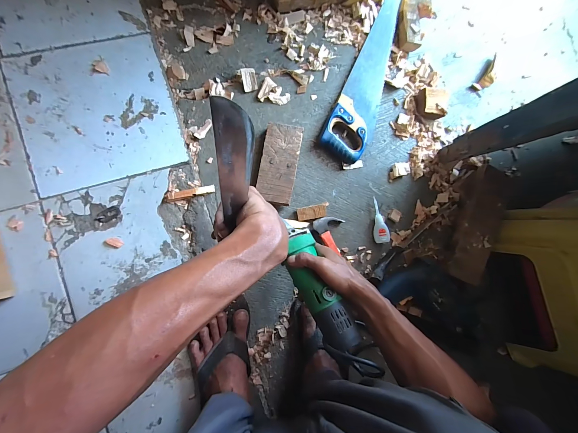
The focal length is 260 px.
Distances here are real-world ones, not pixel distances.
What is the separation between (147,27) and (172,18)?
0.060m

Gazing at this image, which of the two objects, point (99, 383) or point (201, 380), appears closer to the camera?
point (99, 383)

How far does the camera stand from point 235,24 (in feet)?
1.929

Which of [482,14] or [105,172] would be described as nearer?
[105,172]

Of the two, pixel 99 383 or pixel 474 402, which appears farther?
pixel 474 402

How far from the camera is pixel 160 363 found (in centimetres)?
19.9

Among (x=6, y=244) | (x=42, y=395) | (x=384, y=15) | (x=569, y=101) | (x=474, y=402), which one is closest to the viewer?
(x=42, y=395)

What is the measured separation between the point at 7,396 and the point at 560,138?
3.477ft

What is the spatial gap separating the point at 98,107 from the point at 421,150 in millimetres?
723

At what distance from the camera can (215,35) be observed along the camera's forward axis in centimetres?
57.8

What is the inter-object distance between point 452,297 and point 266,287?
42.3 centimetres

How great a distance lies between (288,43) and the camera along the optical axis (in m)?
0.599

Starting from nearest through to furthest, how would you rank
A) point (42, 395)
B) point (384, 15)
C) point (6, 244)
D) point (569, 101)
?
point (42, 395) < point (569, 101) < point (6, 244) < point (384, 15)

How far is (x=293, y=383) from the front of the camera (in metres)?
0.556

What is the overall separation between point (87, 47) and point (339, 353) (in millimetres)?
757

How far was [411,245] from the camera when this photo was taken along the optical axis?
0.612m

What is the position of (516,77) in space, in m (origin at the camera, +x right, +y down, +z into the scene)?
(0.606, -0.370, 0.687)

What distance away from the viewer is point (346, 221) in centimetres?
59.7

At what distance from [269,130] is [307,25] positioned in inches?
11.26

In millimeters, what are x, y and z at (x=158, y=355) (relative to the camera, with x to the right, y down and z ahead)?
(-100, 107, 196)

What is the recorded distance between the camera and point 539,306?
0.532 metres

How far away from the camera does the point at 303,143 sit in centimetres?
59.6

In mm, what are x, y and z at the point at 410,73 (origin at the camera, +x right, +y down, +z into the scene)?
(297, -351, 632)
